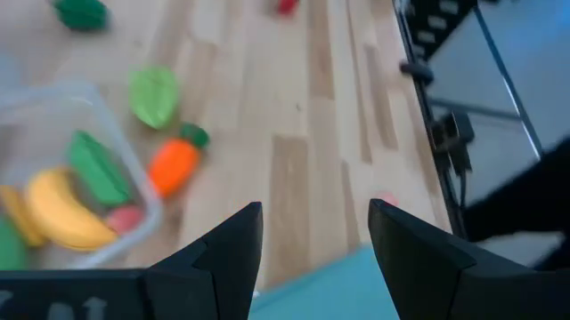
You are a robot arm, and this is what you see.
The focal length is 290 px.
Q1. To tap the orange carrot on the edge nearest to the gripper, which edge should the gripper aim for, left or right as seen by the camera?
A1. right

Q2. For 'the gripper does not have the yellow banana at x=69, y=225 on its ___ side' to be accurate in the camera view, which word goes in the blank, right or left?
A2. right

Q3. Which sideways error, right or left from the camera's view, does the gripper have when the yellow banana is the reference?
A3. right

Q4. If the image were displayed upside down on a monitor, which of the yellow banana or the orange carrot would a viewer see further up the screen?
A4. the yellow banana

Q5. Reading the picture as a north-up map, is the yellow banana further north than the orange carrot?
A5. no

